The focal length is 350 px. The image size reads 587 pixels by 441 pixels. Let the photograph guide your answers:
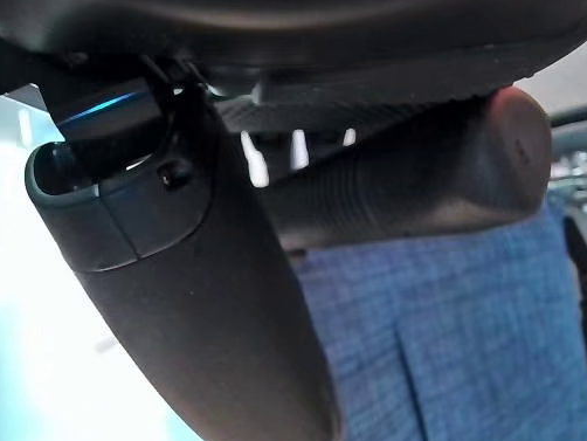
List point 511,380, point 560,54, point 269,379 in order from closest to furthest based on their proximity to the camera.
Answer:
point 560,54 → point 269,379 → point 511,380

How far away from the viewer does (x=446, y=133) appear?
79 millimetres

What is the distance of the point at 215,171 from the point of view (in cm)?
6.6

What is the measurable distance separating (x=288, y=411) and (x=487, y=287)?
330 millimetres

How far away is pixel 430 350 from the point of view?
298 millimetres

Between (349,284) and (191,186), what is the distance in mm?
230

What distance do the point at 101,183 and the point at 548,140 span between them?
102 millimetres

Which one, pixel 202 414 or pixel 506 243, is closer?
pixel 202 414

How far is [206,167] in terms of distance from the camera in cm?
6.5

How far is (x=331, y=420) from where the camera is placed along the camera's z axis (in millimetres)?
91

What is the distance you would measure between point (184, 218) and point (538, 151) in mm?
81

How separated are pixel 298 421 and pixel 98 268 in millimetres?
60

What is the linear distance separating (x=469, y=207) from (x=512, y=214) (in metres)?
0.01

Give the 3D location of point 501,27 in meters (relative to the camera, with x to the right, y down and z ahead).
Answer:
(0.027, -0.025, 0.050)

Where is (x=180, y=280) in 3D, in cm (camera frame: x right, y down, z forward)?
(-2.2, 1.2, 6.7)

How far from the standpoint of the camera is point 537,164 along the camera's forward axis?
85 mm

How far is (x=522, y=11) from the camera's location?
4.8 cm

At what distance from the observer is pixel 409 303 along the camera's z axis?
0.986 ft

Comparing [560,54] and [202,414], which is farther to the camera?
[202,414]

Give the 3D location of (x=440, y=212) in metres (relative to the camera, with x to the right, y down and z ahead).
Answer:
(0.033, -0.002, 0.081)

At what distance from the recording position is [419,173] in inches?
3.22

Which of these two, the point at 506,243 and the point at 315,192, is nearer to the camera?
the point at 315,192

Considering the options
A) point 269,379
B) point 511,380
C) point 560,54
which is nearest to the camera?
point 560,54
